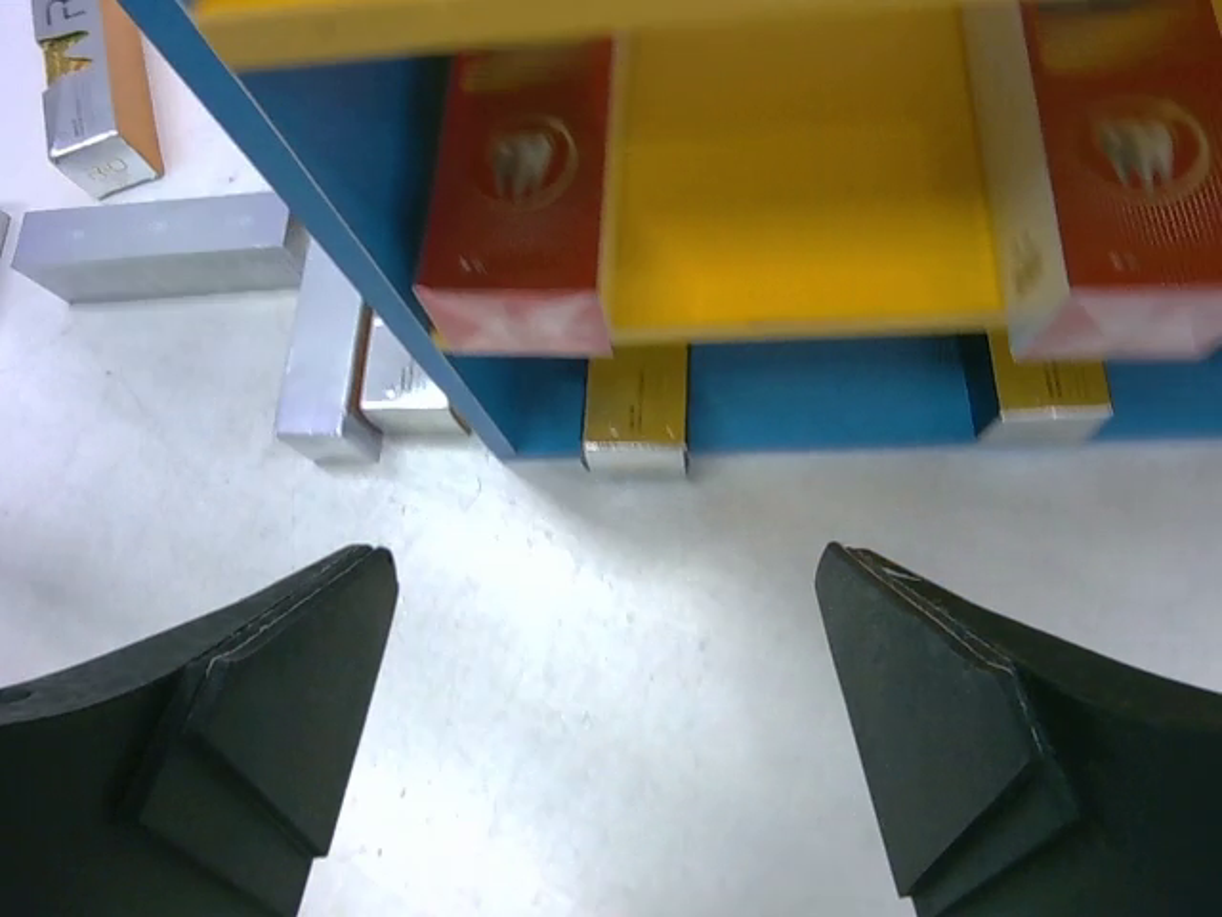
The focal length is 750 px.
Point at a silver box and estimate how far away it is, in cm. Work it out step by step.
Pixel: (117, 253)
Edge pixels: (157, 203), (164, 296)
Size in pixels = sqrt((164 - 157)**2 + (296 - 203)**2) = 93 px
Actual size ~ 5.5 cm
Distance from the camera = focal length * actual size / size in pixels = 750 * 5.5 / 93 = 44.4 cm
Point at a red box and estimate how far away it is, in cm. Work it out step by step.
Pixel: (510, 272)
Edge pixels: (433, 196), (607, 198)
Size in pixels = sqrt((607 - 433)**2 + (198 - 196)**2) = 174 px
Actual size ~ 5.4 cm
Distance from the camera = focal length * actual size / size in pixels = 750 * 5.4 / 174 = 23.3 cm
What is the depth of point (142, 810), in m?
0.074
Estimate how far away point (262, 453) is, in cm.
41.8
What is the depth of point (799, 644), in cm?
35.2
